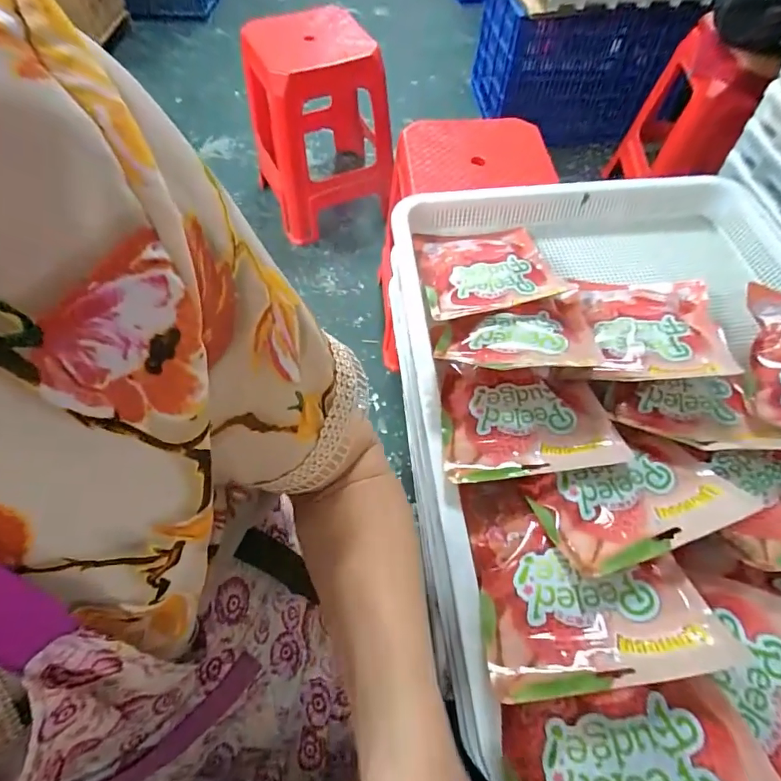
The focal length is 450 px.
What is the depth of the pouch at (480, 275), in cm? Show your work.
Endpoints: (429, 311), (566, 284)
True size ≈ 16.8 cm
Size in pixels = sqrt((566 - 429)^2 + (311 - 284)^2) = 140 px
Depth = focal length * true size / size in pixels = 450 * 16.8 / 140 = 54.0 cm
